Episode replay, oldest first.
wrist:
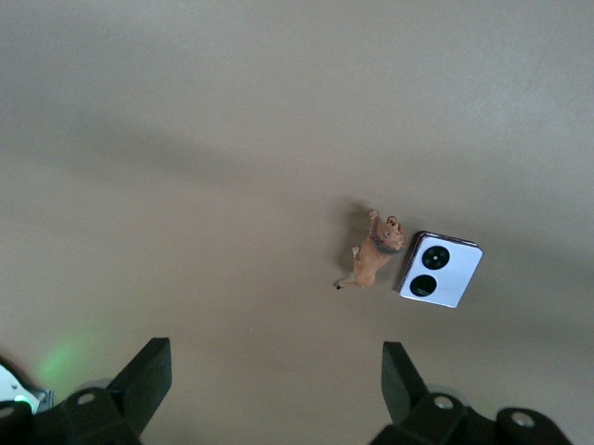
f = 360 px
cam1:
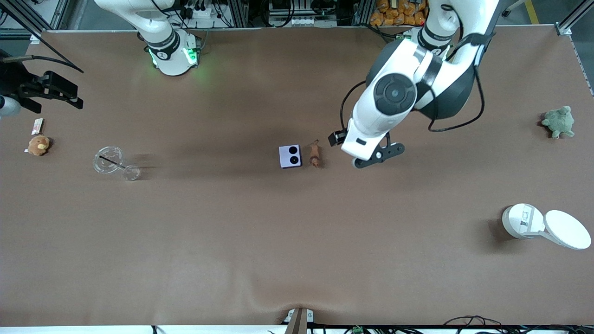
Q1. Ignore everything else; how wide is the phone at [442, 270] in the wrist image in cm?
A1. about 8.0 centimeters

